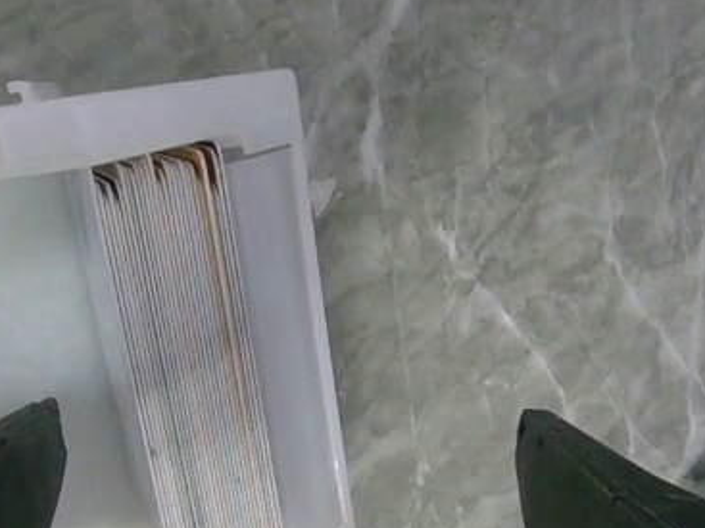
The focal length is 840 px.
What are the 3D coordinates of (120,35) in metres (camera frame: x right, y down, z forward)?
(-0.054, -0.053, 0.194)

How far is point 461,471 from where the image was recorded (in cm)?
23.8

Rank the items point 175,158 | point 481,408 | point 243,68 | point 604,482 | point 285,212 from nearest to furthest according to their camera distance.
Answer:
1. point 604,482
2. point 175,158
3. point 285,212
4. point 243,68
5. point 481,408

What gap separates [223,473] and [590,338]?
122 millimetres

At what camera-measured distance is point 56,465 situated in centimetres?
14.2

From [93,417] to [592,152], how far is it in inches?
5.85

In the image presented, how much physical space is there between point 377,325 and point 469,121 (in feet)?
0.190

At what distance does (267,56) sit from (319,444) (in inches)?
3.65

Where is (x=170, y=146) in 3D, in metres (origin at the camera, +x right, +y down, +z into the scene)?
(-0.030, -0.019, 0.136)

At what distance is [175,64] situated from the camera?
7.80 inches

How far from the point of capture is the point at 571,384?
24.0 centimetres

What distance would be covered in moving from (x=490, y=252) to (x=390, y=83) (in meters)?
0.052

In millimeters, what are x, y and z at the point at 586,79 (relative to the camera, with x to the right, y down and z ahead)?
(60, -47, 222)

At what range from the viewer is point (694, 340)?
0.246 m

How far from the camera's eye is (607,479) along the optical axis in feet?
0.344

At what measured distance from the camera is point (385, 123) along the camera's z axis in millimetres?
212

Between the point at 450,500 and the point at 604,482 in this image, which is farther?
the point at 450,500

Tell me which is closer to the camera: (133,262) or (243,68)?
(133,262)

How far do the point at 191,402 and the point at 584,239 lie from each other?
125 millimetres

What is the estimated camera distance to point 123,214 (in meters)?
0.141

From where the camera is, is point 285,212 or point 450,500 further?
point 450,500

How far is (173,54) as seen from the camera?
19.8cm

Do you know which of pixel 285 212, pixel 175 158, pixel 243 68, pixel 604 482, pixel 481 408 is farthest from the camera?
pixel 481 408
